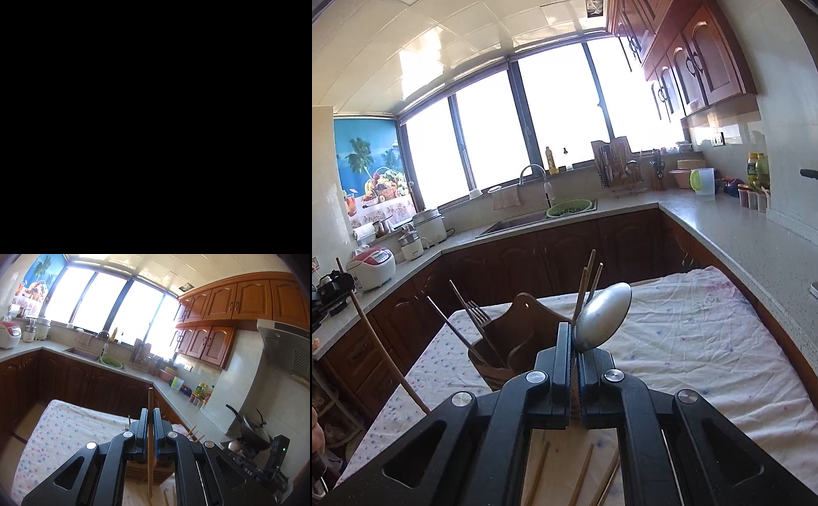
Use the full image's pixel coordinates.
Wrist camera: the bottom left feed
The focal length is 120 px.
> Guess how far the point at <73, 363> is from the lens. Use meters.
1.088 m
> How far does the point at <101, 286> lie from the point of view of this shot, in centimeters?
142.1 cm
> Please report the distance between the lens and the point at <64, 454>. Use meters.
0.249 m
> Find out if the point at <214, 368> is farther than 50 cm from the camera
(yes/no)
yes
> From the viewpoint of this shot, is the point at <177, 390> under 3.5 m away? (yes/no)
yes
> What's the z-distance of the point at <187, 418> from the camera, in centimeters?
79.9 cm
